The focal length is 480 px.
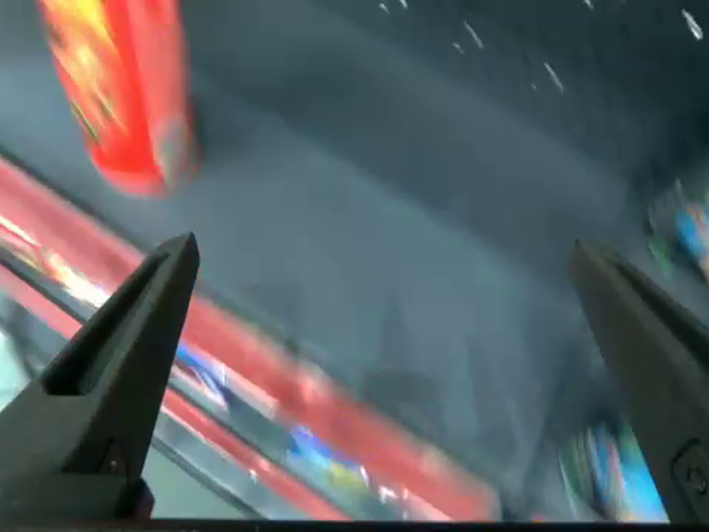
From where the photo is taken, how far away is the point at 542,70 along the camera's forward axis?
0.40 metres

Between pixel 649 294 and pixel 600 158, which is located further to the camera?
pixel 600 158

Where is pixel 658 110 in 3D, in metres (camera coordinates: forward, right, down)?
(0.373, 0.236, -0.121)

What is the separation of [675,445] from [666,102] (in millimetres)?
373

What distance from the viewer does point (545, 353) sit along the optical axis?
0.31 metres

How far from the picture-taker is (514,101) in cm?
41.8

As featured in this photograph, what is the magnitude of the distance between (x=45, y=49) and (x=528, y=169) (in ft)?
1.29

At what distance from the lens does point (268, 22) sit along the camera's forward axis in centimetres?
43.6

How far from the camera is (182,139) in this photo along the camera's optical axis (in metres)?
0.32

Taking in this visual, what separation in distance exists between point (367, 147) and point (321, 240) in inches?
3.87

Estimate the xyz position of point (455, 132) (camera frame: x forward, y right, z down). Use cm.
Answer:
(40.9, 8.6, -11.3)

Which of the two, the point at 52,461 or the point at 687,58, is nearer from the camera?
the point at 52,461

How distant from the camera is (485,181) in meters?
0.39

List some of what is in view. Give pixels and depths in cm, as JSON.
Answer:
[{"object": "upright chip can", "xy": [118, 89], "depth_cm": 25.7}]

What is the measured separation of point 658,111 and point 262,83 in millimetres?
314

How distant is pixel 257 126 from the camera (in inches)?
14.57

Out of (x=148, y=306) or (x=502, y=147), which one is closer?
(x=148, y=306)

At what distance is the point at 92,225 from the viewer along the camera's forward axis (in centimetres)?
30.0
